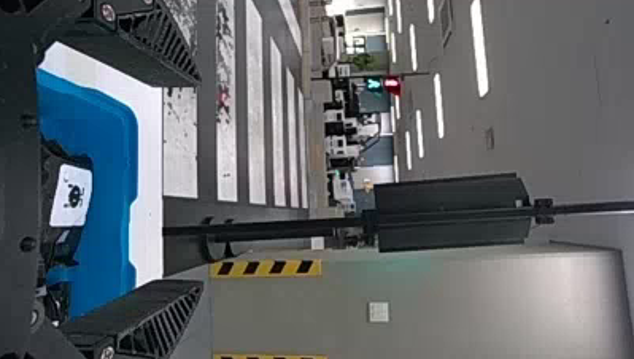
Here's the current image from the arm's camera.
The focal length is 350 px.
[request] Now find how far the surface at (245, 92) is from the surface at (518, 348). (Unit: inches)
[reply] 122.3 inches
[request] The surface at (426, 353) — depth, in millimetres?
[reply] 2188 millimetres
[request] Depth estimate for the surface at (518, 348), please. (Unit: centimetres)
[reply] 210.4 centimetres
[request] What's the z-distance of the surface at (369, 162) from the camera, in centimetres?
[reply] 736.9 centimetres
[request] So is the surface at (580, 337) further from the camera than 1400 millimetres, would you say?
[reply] yep
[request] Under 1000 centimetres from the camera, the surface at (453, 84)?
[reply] yep
